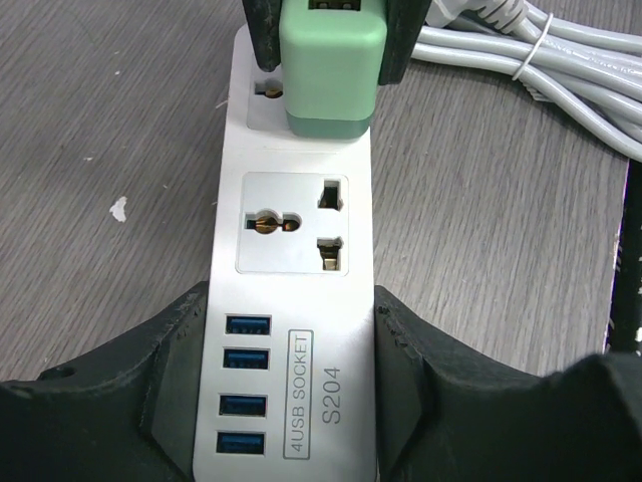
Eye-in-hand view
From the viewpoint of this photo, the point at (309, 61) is 10.7 centimetres away.
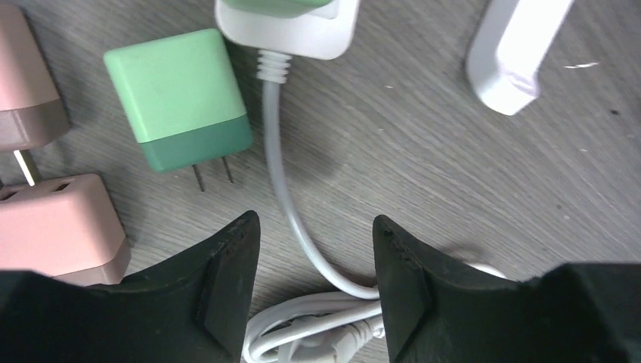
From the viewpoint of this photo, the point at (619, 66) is 20.4 centimetres away.
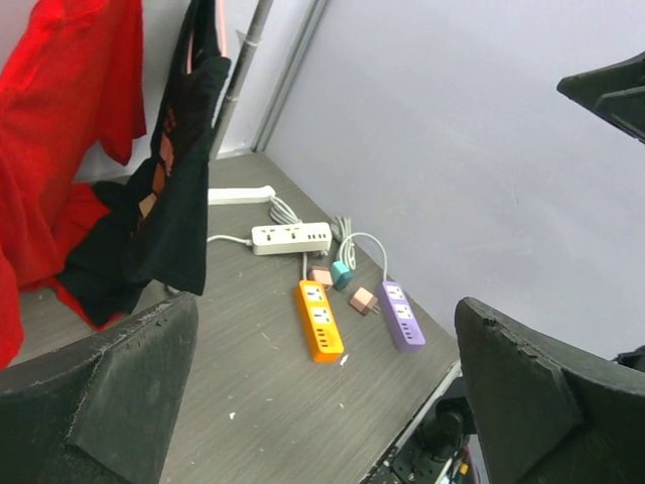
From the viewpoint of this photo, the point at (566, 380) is 7.5 centimetres away.
